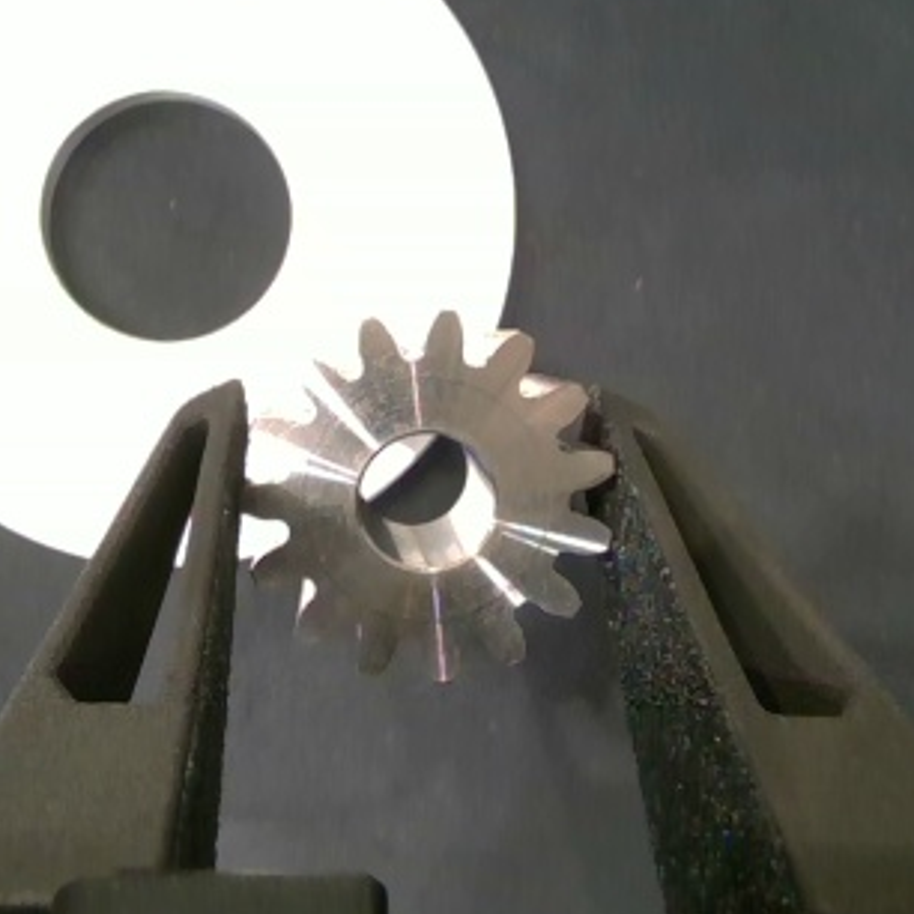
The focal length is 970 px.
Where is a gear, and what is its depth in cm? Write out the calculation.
Pixel: (413, 580)
Endpoints: (299, 618), (565, 383)
Apparent size = sqrt((565 - 299)^2 + (618 - 383)^2) = 355 px
Actual size: about 4.0 cm
Depth = focal length * actual size / apparent size = 970 * 4.0 / 355 = 10.9 cm
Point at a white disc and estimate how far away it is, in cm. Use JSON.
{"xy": [261, 13], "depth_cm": 19.1}
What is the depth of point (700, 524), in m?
0.10
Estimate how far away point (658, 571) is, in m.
0.09
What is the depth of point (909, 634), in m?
0.20
